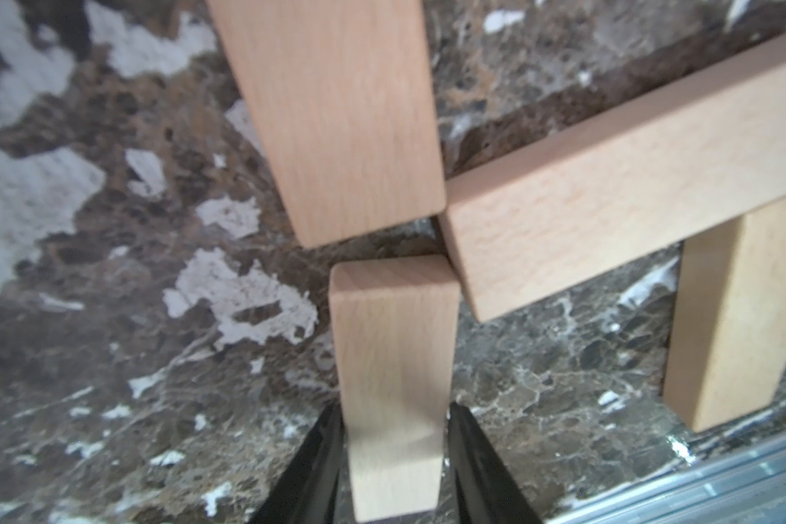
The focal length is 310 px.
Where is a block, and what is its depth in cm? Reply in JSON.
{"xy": [732, 137], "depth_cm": 6.1}
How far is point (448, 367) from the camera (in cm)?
7.6
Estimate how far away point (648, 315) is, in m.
0.102
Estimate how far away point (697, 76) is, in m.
0.064
